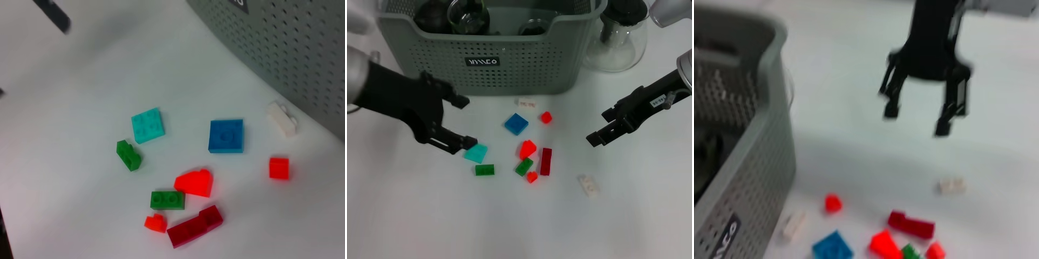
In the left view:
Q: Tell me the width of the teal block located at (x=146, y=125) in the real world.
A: roughly 3 centimeters
